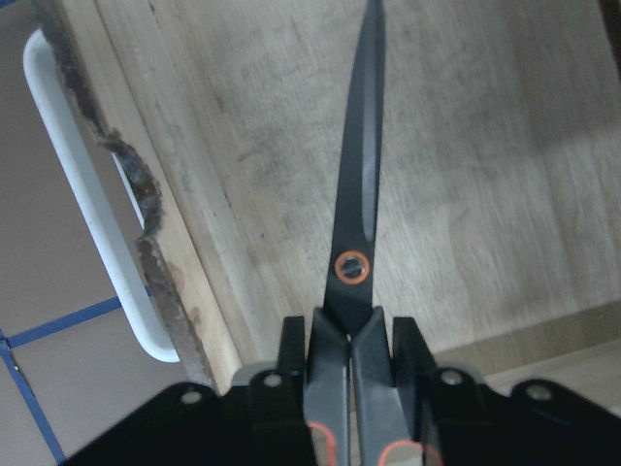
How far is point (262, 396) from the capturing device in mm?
99

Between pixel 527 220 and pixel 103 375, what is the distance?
0.343m

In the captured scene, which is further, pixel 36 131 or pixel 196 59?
pixel 36 131

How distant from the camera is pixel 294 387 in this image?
0.358 ft

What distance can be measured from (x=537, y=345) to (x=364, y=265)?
161mm

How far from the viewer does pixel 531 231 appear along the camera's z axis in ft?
0.774

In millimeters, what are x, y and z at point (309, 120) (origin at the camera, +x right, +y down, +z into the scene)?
(-5, -57, 233)

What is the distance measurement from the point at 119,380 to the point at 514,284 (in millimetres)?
316

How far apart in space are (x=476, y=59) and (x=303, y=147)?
0.311 ft

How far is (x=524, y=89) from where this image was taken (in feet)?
0.722

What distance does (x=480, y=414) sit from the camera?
9.3 cm

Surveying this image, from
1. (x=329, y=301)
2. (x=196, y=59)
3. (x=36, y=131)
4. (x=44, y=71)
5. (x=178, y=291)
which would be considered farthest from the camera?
(x=36, y=131)

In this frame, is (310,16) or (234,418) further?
(310,16)

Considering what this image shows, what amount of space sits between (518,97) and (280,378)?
186 millimetres

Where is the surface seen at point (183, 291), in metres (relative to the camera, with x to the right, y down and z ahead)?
(-0.056, 0.025, 0.188)

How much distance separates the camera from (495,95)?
0.222m

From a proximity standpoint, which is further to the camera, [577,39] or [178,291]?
[577,39]

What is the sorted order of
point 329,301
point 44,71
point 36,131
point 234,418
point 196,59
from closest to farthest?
point 234,418 < point 329,301 < point 44,71 < point 196,59 < point 36,131

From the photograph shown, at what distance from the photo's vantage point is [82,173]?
0.685 ft

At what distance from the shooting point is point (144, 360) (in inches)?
14.71

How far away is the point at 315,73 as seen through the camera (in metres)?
0.228

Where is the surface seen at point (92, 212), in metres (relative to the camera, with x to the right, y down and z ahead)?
(-0.105, -0.009, 0.210)

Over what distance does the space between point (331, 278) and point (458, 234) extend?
119 mm
